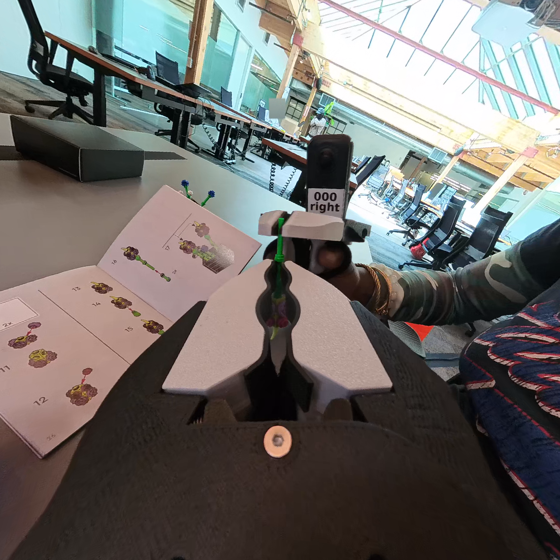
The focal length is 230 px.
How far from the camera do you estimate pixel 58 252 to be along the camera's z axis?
0.713 feet

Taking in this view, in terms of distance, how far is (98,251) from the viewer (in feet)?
0.78

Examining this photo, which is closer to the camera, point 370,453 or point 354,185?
point 370,453

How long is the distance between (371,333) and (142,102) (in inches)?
261.54

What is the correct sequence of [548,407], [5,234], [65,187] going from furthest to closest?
[65,187]
[5,234]
[548,407]

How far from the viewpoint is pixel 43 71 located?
2.13m

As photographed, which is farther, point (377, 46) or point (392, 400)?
point (377, 46)

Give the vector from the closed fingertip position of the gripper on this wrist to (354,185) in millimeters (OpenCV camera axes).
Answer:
(499, -627, 1433)

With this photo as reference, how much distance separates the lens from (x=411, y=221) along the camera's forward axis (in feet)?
14.00

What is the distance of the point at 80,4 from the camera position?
3532 millimetres

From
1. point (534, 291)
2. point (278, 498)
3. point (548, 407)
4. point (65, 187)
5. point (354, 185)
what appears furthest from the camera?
point (354, 185)

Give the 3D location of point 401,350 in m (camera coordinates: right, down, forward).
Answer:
(0.038, 0.022, 0.074)

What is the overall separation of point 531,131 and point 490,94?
1.12 metres

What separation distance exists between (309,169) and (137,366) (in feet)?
0.77

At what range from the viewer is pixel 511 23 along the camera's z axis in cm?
241.7

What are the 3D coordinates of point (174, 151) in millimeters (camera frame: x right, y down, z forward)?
(-303, -369, 674)

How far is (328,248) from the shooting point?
17.7cm

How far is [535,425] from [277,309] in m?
0.21

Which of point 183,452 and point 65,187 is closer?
point 183,452

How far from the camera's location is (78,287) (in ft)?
0.63

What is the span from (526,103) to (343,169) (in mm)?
7241

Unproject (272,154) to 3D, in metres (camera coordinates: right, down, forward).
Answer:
(-0.055, -0.972, 1.823)

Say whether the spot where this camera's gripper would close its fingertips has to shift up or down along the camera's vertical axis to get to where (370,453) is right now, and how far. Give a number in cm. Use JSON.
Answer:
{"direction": "down", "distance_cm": 4.5}

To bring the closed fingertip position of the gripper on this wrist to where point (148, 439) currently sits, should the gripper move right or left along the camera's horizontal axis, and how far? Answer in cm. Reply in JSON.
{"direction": "left", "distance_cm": 2.9}

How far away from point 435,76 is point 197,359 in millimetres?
7327

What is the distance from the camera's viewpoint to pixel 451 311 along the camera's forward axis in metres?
0.32

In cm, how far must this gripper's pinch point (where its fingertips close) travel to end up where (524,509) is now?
23.1
